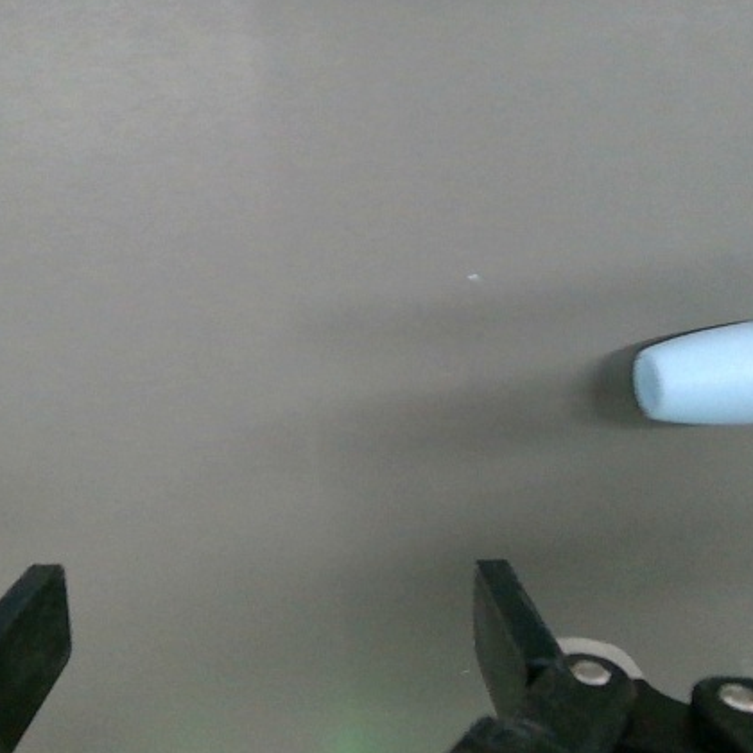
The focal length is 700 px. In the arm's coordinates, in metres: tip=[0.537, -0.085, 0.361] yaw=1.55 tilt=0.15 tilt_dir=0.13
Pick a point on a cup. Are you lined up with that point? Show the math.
Cup: pixel (734, 370)
Going straight down, the gripper lands at: (292, 313)
Gap right in the image ≈ 0.308 m
Gap up in the image ≈ -0.037 m
Image right, in the arm's axes = (cos(yaw), sin(yaw)) = (cos(1.55), sin(1.55)) = (0.021, 1.000)
Image up, in the arm's axes = (-sin(yaw), cos(yaw)) = (-1.000, 0.021)
Move = gap right · image right + gap up · image up = 0.308 · (0.021, 1.000) + (-0.037) · (-1.000, 0.021) = (0.043, 0.307) m
Target = tip + move = (0.537, -0.085) + (0.043, 0.307) = (0.580, 0.222) m
Length of the move = √(0.043² + 0.307²) = 0.310 m
Lined up (within 0.02 m)? 0.310 ≥ 0.02, so no
